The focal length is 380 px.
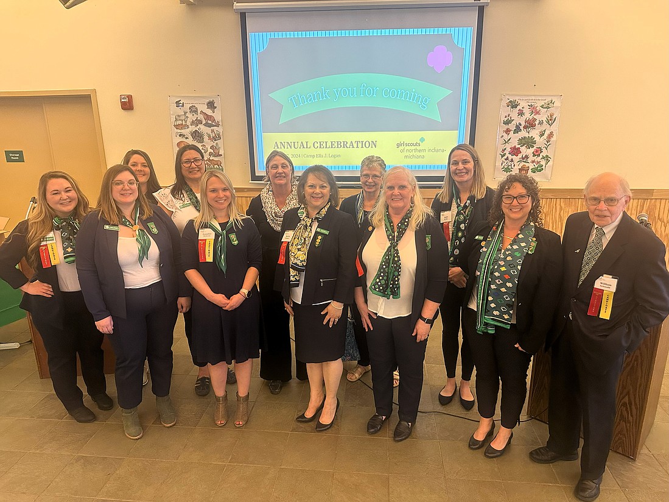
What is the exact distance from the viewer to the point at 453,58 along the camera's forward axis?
3852 millimetres

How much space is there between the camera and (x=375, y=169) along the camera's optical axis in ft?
8.09

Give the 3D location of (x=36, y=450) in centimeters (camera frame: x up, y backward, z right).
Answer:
(-115, -220, -172)

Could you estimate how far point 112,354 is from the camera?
292cm

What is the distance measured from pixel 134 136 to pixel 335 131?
7.41 feet

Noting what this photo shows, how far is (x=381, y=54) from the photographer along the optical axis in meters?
3.89

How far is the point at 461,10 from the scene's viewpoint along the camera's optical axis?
12.2 ft

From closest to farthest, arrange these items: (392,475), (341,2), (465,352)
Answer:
(392,475), (465,352), (341,2)

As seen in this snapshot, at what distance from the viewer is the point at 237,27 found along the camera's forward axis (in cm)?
391

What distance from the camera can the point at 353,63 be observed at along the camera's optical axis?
3.95 meters

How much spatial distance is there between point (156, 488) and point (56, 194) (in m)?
1.68

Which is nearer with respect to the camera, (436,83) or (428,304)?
(428,304)

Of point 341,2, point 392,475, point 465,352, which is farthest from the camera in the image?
point 341,2

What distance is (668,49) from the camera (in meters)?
3.73

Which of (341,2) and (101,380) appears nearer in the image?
(101,380)

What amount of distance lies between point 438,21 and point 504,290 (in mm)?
3125

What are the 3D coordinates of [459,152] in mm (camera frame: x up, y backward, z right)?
(595, -2280, 750)

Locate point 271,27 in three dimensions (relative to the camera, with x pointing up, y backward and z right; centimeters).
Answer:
(228, -386, -64)

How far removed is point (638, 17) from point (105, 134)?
18.6 ft

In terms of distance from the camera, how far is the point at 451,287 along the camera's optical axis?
2.36 metres

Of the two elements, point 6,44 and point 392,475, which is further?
point 6,44

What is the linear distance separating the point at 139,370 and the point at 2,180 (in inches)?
159

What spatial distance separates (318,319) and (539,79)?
3.48 meters
